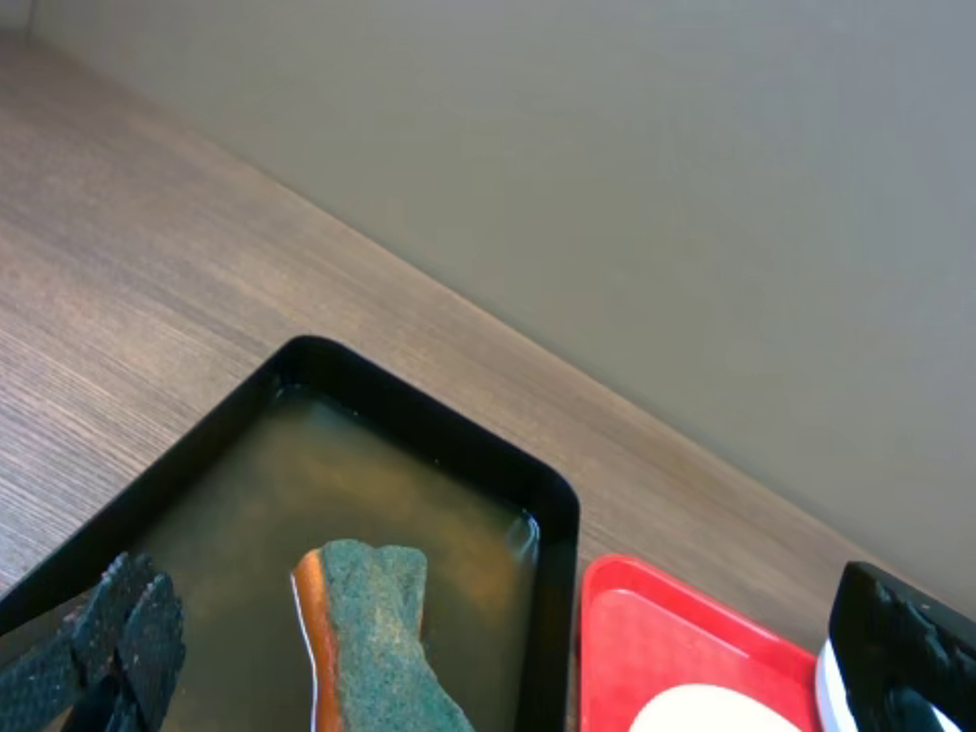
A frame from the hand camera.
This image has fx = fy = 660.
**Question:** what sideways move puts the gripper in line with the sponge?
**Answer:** Left 6.1 centimeters.

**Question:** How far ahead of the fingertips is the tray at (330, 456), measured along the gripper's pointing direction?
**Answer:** 23.2 centimeters.

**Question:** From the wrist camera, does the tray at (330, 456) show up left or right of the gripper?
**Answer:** Left.

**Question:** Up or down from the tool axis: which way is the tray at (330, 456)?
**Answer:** Down.

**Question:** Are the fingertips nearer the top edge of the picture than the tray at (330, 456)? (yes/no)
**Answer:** No.

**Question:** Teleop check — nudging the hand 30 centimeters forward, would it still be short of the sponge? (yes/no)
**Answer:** No.

